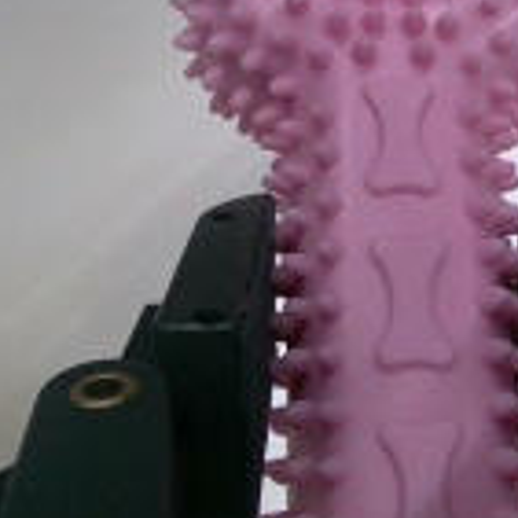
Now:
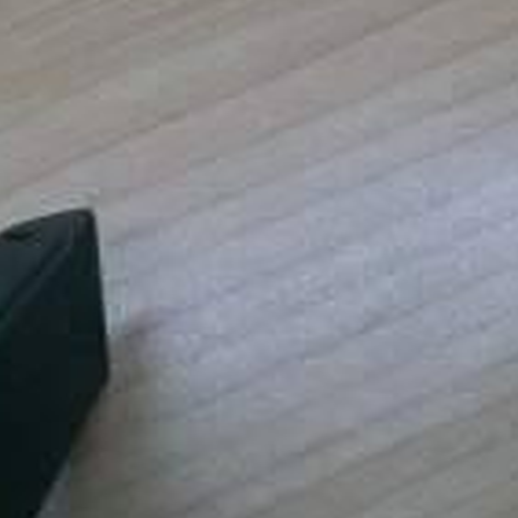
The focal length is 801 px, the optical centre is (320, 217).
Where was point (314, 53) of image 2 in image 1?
out of view
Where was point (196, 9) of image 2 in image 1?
out of view
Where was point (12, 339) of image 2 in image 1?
on the gripper
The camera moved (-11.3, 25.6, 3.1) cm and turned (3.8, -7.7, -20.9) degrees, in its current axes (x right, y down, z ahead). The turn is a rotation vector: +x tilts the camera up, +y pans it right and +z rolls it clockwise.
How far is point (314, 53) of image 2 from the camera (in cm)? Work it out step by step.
In image 1: out of view, so can't triangulate
Estimated depth ~ 13.0 cm
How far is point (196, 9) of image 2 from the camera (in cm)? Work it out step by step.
In image 1: out of view, so can't triangulate
Estimated depth ~ 13.4 cm
